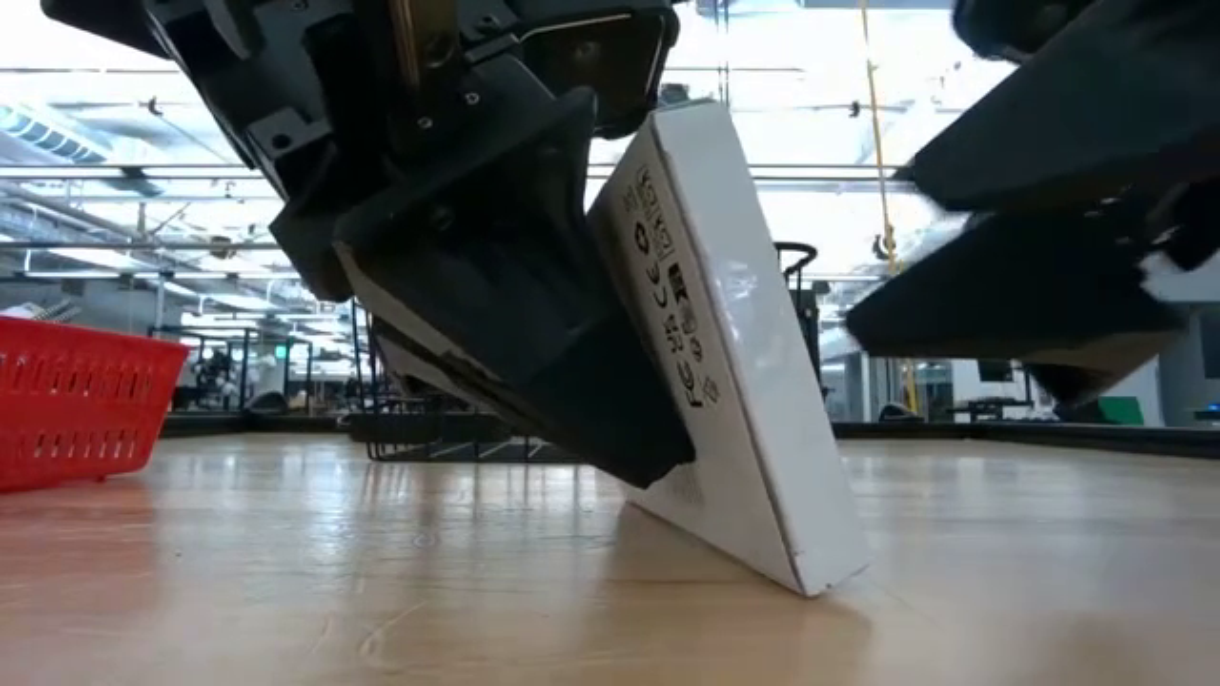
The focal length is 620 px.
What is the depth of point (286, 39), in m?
0.128
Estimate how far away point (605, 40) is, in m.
0.160
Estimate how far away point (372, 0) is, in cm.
9.7
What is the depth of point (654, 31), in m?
0.163
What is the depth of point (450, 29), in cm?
13.5
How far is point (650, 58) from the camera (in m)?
0.172
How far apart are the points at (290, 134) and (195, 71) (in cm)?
4.2
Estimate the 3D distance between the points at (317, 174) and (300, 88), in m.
0.017
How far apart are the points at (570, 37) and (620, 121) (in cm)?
4.0
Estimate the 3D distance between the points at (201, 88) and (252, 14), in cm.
6.8
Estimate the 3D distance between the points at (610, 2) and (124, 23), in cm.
14.9
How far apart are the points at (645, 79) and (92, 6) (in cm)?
15.8
